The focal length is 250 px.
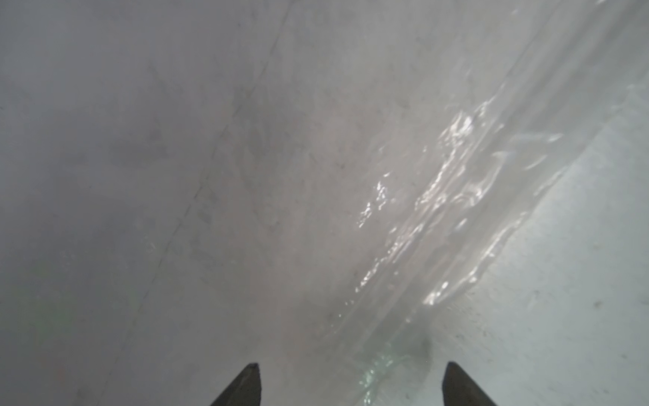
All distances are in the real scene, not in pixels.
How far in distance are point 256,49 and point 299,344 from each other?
0.11m

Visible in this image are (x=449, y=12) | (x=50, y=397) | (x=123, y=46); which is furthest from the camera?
(x=50, y=397)

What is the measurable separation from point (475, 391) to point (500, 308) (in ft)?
0.11

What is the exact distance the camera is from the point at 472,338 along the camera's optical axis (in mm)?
96

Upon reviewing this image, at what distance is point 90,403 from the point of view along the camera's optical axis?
0.444 feet

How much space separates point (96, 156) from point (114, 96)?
0.03m

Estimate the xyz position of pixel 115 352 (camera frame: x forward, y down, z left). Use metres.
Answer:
(0.128, 0.073, 0.108)

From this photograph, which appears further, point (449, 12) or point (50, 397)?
point (50, 397)

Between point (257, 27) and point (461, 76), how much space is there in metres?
0.07

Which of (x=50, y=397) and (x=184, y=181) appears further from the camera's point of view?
(x=50, y=397)

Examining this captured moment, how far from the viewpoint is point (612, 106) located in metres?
0.08

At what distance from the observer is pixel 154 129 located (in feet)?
0.35

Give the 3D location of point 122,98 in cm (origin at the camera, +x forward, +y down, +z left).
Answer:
(10.8, -4.1, 8.5)

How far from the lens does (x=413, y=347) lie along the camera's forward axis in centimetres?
10.1

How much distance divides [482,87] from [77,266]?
192mm

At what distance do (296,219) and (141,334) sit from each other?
100 mm

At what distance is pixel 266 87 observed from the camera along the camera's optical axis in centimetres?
9.7

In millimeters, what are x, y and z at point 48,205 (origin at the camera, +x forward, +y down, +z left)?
(123, 1, 133)

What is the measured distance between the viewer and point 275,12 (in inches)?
3.66

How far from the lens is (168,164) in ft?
0.36

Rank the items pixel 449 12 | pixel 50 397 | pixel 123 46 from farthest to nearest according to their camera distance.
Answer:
pixel 50 397, pixel 123 46, pixel 449 12

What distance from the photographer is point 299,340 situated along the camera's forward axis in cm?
10.9

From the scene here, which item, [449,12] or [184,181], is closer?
[449,12]
